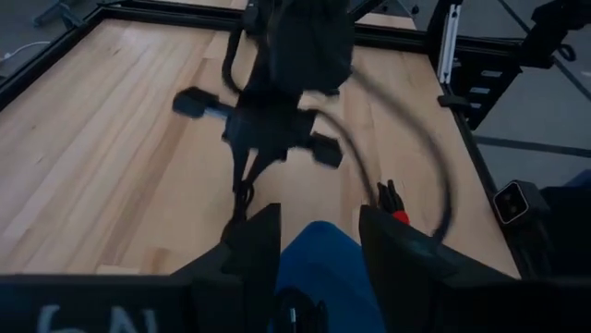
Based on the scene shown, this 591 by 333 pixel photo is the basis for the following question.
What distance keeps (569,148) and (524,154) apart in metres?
0.37

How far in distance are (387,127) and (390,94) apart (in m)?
0.10

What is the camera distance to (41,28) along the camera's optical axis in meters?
2.30

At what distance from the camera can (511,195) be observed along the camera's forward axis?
1.238 ft

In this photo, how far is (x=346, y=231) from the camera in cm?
36.6

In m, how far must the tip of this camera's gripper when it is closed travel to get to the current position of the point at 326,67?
0.14

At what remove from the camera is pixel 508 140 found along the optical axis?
6.286ft

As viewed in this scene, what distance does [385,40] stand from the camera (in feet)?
2.20

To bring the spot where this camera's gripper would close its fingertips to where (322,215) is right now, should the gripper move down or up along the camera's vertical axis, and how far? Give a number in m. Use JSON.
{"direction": "down", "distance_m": 0.038}

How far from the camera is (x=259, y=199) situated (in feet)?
1.26

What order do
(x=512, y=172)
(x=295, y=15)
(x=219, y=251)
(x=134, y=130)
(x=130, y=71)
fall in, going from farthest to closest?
1. (x=512, y=172)
2. (x=130, y=71)
3. (x=134, y=130)
4. (x=295, y=15)
5. (x=219, y=251)

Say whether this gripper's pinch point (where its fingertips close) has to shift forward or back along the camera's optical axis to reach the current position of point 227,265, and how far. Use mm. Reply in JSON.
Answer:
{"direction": "back", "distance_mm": 47}

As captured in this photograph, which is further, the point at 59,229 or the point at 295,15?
the point at 59,229

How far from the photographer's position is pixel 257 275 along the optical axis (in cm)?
6.8

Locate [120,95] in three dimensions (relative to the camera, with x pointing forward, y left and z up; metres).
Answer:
(0.494, 0.295, 0.123)

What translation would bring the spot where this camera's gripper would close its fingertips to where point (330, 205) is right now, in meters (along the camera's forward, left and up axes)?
(0.279, -0.032, -0.028)

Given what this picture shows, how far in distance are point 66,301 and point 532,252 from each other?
0.45 m

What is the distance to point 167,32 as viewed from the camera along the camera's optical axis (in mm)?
641

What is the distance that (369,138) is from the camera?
18.88 inches

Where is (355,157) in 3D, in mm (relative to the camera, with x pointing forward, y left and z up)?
(449, -86, 18)

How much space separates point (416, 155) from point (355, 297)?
248 mm

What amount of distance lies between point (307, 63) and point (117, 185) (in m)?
0.31

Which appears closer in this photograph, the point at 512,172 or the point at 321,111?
the point at 321,111

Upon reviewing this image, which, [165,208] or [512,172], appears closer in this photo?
[165,208]

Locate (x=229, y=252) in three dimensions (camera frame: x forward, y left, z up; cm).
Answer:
(6.9, 1.6, -1.9)

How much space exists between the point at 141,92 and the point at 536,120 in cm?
251.3

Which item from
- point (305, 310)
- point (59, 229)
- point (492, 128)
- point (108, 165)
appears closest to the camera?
point (305, 310)
